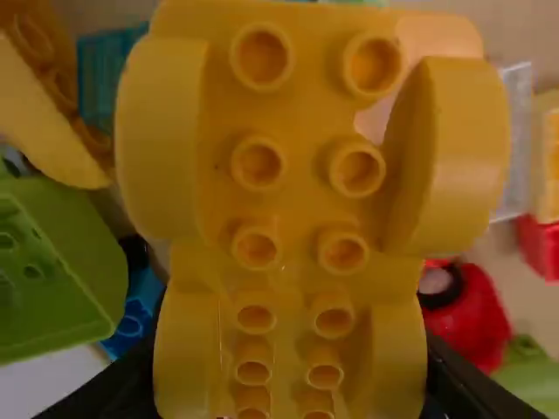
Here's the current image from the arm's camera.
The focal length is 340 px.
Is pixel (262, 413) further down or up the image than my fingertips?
down

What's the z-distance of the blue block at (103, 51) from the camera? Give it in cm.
11.4 cm

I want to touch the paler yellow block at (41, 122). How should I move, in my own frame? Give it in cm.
8.0 cm to the left, 5.1 cm up, 4.1 cm forward

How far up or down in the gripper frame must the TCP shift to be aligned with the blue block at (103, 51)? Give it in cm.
7.1 cm up

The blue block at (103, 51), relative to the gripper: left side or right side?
left

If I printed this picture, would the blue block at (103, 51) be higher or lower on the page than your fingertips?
higher

